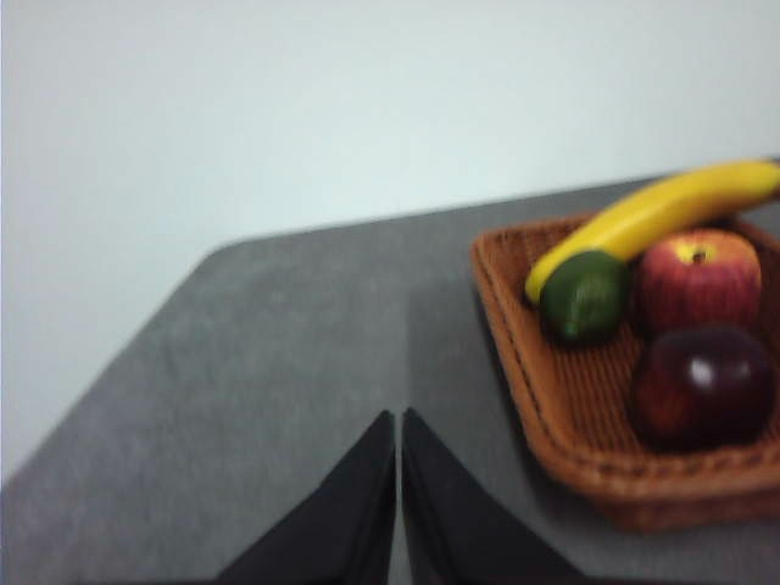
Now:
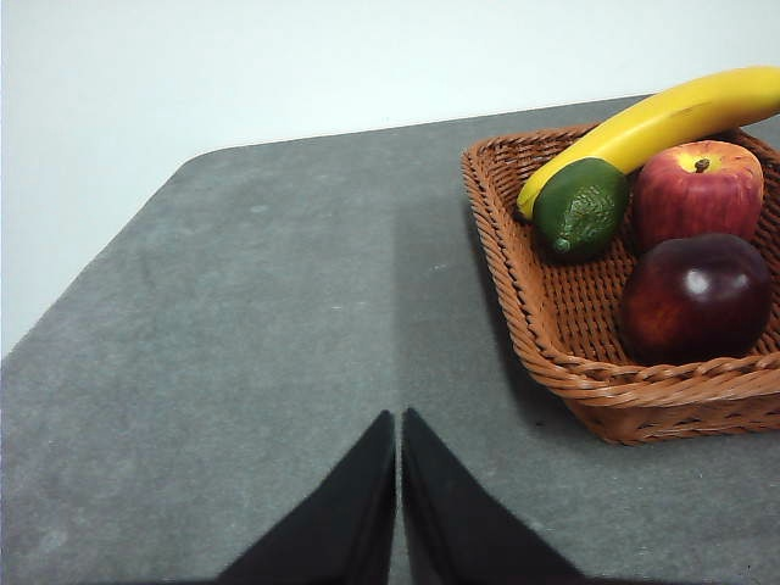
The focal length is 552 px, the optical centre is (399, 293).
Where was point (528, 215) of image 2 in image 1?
[536, 302]
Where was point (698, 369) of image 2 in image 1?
[707, 463]
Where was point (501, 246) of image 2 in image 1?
[510, 335]
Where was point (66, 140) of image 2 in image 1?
[96, 235]
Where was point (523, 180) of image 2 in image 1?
[530, 269]
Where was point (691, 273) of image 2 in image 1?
[695, 363]
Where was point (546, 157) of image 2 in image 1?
[551, 245]
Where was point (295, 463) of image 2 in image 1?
hidden
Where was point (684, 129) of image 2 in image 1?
[680, 219]
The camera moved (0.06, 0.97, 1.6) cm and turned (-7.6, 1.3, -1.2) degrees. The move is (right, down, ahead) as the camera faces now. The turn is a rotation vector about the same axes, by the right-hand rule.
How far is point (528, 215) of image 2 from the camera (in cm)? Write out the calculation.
In image 1: (536, 302)
Lens distortion: small
Corrected for the turn = (536, 302) rotated by (7.6, -1.3, 1.2) degrees = (524, 231)
Disparity in y = 231 - 215 = 16 px
Pixels from centre = 231 - 293 = -62 px
Depth = (focal length × move down - pixels from centre × move ahead) / disparity = (552 × 0.97 - (-62) × 1.6) / 16 = (535.44 - (-99.2)) / 16 = 634.64 / 16 = 39.7 cm
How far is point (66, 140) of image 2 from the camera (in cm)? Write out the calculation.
In image 1: (96, 235)
Lens distortion: small
Corrected for the turn = (96, 235) rotated by (7.6, -1.3, 1.2) degrees = (74, 151)
Disparity in y = 151 - 140 = 11 px
Pixels from centre = 151 - 293 = -142 px
Depth = (focal length × move down - pixels from centre × move ahead) / disparity = (552 × 0.97 - (-142) × 1.6) / 11 = (535.44 - (-227.2)) / 11 = 762.64 / 11 = 69.3 cm
